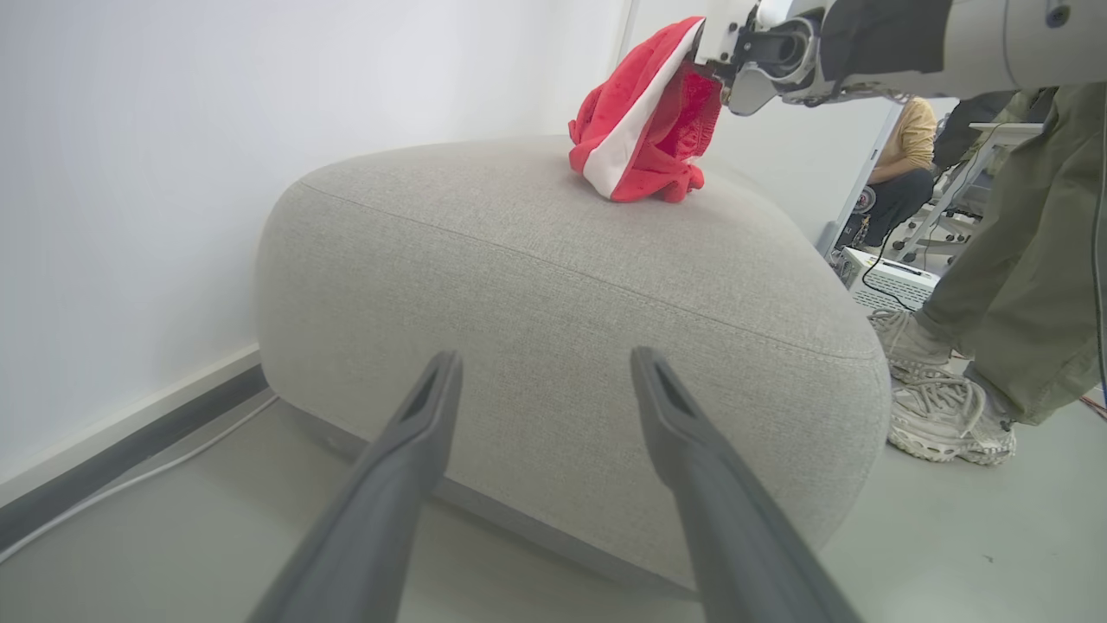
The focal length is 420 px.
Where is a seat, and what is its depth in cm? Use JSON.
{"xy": [562, 285], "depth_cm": 30.1}
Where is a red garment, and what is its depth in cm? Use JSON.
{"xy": [644, 122], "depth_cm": 34.4}
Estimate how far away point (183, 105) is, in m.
0.375
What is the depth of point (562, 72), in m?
1.201
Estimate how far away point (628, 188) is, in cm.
36.4
